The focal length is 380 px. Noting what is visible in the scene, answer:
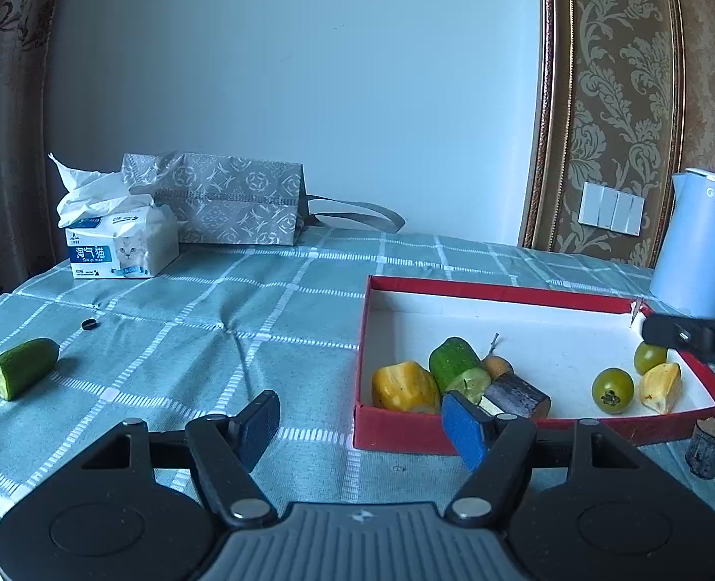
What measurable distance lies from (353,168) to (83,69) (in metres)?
0.804

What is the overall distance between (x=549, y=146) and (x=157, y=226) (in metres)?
0.689

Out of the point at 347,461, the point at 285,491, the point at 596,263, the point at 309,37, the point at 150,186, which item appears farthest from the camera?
the point at 309,37

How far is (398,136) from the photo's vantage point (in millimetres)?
727

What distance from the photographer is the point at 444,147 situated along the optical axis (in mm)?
722

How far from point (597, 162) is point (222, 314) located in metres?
0.758

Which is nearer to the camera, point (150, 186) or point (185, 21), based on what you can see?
point (150, 186)

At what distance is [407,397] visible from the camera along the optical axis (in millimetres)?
215

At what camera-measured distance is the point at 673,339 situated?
5.77 inches

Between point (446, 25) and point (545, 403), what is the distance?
29.47 inches

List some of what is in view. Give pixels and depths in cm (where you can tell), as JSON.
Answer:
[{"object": "tissue pack", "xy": [114, 253], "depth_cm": 38.4}, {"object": "kettle", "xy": [704, 243]}]

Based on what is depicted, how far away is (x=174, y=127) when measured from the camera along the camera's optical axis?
745 mm

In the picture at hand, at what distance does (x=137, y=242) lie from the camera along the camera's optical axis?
38.5 centimetres

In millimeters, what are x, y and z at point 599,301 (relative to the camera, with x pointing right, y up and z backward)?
(266, -10, -354)

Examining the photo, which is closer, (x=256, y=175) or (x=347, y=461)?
(x=347, y=461)

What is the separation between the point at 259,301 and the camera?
0.370m

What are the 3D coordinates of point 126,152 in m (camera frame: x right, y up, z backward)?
(-0.573, 0.350, -0.767)

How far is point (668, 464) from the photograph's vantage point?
17.6 cm
